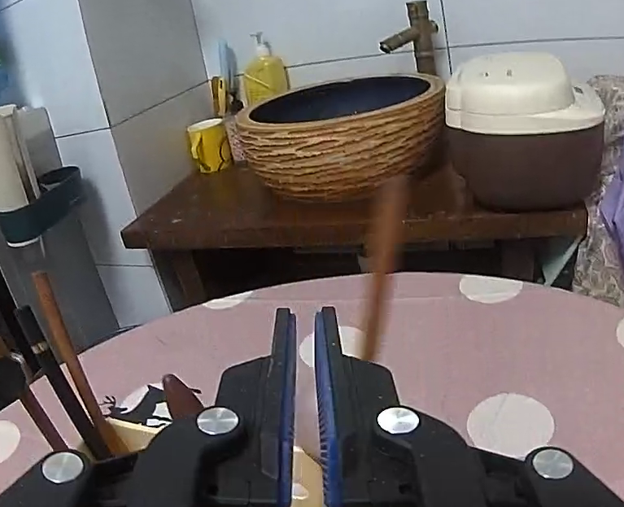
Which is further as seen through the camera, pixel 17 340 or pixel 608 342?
pixel 17 340

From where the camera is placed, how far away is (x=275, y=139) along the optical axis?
0.757 m

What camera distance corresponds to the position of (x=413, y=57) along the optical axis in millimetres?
1024

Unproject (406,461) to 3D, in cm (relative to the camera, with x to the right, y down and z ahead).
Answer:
(1.6, 3.5, 7.8)

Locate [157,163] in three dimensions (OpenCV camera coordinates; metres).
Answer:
(-0.323, -0.183, 1.000)

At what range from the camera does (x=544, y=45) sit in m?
0.933

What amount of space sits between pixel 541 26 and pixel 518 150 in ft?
1.733

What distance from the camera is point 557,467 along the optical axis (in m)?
0.069

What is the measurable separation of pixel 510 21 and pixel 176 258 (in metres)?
0.842

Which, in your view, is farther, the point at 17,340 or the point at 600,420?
the point at 17,340

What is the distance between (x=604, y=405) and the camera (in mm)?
348

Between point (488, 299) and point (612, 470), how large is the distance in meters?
0.248

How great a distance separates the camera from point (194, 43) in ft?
3.657

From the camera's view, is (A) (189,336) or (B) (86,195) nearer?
(A) (189,336)

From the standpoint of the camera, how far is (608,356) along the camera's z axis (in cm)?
39.2

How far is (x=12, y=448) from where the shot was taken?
0.413m

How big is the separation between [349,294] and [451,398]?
0.202 metres

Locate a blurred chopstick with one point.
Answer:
(384, 256)
